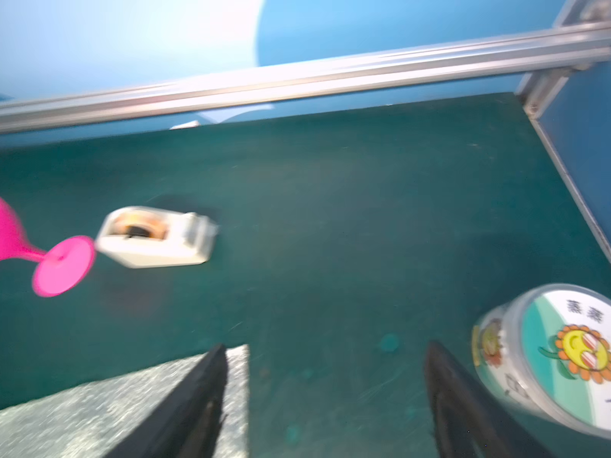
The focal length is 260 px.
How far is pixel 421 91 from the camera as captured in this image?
39.9cm

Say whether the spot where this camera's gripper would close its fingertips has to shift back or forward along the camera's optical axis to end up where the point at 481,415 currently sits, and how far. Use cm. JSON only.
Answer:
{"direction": "back", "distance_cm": 3.3}

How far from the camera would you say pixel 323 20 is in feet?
1.104

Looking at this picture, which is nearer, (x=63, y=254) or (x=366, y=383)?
(x=366, y=383)

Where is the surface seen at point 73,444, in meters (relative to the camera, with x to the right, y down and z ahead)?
(-0.225, 0.195, 0.269)

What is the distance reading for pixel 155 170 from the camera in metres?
0.425

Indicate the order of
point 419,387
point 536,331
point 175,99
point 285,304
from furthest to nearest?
point 175,99 > point 285,304 > point 419,387 > point 536,331

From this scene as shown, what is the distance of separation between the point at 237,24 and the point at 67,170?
0.373m

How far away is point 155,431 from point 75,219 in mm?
462

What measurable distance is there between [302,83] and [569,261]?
0.380m

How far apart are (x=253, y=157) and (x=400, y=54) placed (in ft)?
0.825

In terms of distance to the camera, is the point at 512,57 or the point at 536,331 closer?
the point at 536,331

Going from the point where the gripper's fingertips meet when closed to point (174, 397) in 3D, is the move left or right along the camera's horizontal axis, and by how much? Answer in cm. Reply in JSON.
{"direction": "left", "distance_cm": 4.1}

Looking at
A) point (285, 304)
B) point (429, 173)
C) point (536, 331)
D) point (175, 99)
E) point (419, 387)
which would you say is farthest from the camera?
point (175, 99)

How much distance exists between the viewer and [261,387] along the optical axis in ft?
0.862

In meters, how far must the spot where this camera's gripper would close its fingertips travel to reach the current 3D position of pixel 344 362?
0.184

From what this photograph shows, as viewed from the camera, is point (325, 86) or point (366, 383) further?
point (325, 86)

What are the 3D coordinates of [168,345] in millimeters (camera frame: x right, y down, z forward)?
(-150, 120, 296)

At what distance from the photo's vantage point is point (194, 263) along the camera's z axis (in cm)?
33.2

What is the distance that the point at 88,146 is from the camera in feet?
1.573

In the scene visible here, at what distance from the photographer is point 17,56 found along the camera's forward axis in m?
0.381

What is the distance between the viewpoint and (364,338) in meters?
0.266

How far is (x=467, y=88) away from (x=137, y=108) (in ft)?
1.686

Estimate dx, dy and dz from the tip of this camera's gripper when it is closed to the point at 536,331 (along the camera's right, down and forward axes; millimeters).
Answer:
(156, 19, 77)

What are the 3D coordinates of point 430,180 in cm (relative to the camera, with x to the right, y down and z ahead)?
(16.8, -6.1, 33.4)

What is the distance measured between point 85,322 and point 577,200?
601mm

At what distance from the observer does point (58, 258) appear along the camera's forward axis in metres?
0.373
